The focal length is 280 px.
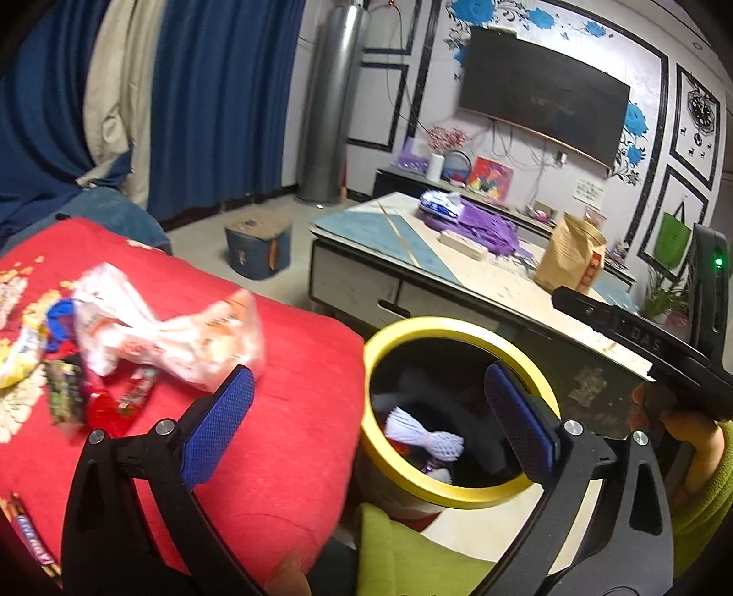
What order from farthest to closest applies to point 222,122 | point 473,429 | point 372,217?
point 222,122 > point 372,217 > point 473,429

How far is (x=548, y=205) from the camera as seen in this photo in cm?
168.7

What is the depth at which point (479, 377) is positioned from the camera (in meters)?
0.404

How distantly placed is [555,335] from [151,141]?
6.795 ft

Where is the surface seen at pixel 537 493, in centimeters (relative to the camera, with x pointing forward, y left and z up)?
(57.3, -52.1, -60.9)

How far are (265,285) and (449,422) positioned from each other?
103.9 centimetres

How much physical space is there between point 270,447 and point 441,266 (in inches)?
26.34

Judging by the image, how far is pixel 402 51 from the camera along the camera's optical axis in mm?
1660

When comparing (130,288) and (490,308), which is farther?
(490,308)

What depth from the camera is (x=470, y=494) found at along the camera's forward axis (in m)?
0.190

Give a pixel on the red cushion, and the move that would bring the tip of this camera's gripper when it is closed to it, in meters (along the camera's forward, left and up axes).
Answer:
[298,413], offset (0.047, 0.046, -0.048)

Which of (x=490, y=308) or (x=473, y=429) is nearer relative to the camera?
(x=473, y=429)

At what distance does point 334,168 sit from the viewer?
2.159 metres

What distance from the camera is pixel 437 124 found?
1847 millimetres

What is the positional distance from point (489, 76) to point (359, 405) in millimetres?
2198

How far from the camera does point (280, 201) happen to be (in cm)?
223.7

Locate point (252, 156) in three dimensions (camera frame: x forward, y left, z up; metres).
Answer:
(1.816, 0.852, 1.017)

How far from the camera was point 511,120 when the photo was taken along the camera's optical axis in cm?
150.8
